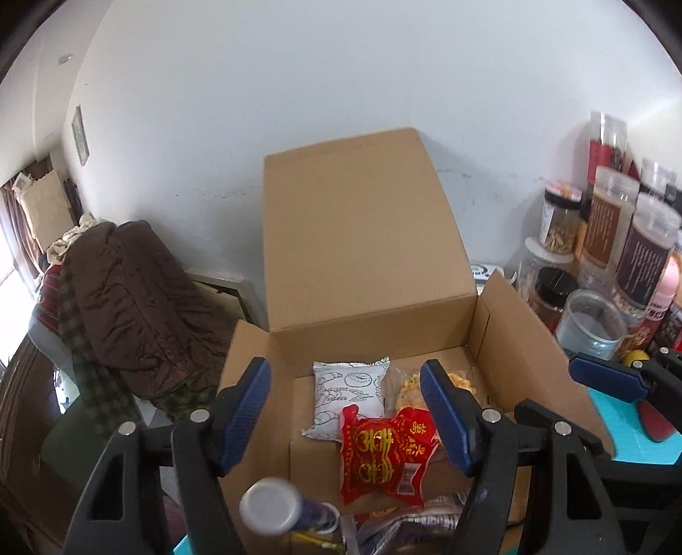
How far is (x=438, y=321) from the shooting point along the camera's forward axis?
11.02 inches

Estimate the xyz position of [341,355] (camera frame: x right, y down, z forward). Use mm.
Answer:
(1, 88, 298)

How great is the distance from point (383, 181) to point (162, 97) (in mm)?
676

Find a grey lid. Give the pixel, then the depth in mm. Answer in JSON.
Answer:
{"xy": [274, 510], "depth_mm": 83}

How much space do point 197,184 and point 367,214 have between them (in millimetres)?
546

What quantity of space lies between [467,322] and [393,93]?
0.324m

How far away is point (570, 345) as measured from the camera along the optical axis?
18.2 centimetres

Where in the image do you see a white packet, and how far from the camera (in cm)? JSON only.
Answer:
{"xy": [348, 397], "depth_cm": 24.1}

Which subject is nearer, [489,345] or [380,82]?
[489,345]

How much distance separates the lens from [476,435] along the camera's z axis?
6.5 centimetres

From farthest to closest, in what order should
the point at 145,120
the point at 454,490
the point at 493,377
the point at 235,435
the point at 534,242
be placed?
1. the point at 145,120
2. the point at 534,242
3. the point at 493,377
4. the point at 454,490
5. the point at 235,435

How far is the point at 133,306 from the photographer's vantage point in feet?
1.607

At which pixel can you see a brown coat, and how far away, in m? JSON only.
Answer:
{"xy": [129, 293], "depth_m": 0.488}

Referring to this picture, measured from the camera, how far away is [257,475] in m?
0.157

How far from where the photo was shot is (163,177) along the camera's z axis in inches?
26.22

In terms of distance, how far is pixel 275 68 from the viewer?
13.81 inches

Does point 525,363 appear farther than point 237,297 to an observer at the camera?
No

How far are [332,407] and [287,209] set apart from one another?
228 millimetres

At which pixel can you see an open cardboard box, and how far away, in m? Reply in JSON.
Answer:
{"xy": [366, 239], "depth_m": 0.292}

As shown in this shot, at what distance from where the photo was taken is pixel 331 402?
24.1 cm

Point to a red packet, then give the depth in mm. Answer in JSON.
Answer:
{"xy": [387, 458], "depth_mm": 182}

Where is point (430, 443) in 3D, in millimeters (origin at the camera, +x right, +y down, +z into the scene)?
(72, 130, 174)
